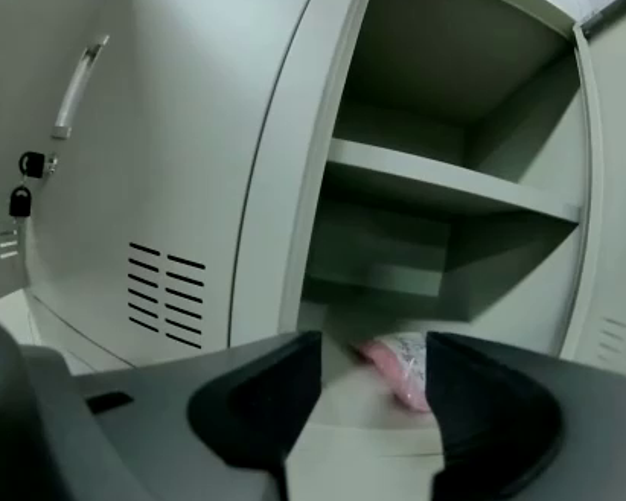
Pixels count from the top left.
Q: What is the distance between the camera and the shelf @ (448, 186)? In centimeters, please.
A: 16.7 cm.
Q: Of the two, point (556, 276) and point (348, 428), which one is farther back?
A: Point (556, 276).
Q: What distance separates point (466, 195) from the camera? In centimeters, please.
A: 18.1 cm.
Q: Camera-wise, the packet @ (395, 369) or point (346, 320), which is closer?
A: The packet @ (395, 369).
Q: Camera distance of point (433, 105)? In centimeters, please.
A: 40.1 cm.
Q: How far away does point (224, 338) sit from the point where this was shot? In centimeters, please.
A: 14.7 cm.
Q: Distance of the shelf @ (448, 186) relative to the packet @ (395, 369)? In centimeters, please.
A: 17.0 cm.
